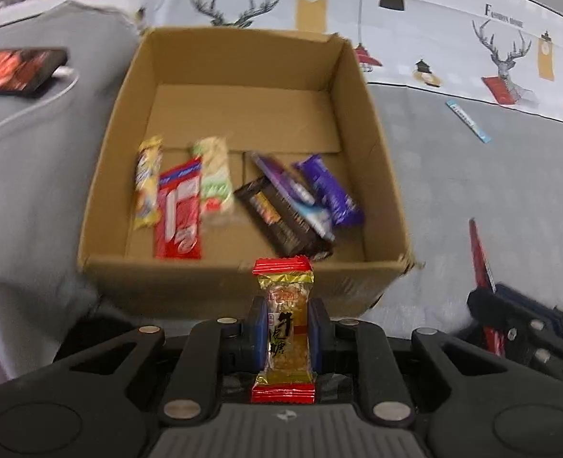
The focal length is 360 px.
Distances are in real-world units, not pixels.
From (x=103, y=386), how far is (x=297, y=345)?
0.096 meters

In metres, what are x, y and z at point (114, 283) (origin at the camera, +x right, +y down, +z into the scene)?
(-0.142, 0.047, 0.279)

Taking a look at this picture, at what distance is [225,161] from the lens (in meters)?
0.398

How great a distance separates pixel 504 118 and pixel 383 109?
28.2 cm

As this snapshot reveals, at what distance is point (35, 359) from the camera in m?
0.268

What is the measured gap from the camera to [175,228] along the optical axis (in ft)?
1.166

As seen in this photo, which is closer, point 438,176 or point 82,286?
point 82,286

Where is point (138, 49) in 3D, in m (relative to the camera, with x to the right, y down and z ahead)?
(-0.176, -0.217, 0.373)

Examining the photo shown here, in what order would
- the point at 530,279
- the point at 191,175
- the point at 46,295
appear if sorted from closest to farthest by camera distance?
the point at 46,295 < the point at 191,175 < the point at 530,279

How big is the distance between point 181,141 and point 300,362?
0.363 metres

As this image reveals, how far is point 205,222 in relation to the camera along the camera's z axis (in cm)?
37.0

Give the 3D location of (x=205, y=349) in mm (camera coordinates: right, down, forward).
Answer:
(-19, 30, 84)

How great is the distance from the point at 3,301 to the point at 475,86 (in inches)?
32.76

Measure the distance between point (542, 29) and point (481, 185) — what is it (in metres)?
0.545

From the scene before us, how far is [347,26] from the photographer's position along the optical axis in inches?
24.10

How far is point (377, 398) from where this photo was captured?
63mm

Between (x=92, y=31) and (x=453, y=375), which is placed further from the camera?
(x=92, y=31)

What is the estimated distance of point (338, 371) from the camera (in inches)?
3.90

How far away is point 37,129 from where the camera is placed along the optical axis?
28.0 cm

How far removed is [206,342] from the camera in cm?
8.8

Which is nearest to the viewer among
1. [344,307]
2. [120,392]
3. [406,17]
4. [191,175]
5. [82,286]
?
[120,392]

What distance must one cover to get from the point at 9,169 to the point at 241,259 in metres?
0.253

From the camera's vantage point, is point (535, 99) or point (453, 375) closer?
point (453, 375)
